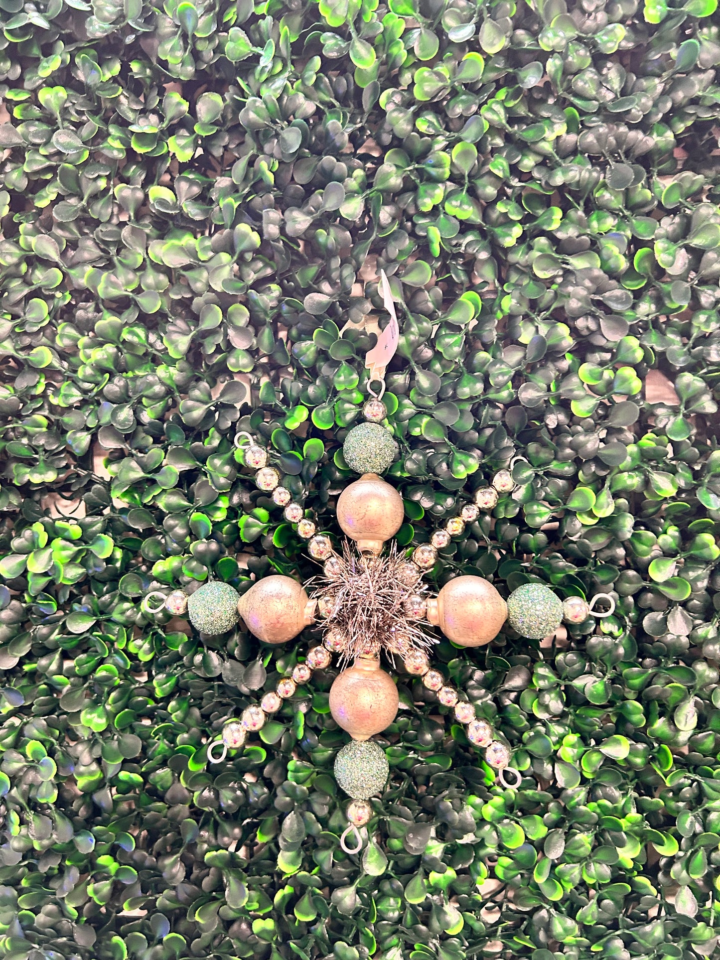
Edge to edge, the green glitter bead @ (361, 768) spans 2 cm.
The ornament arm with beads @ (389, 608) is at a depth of 24 cm.
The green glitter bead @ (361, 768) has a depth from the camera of 23 cm.
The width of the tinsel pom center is 4 cm.
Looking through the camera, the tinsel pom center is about 23 cm away.
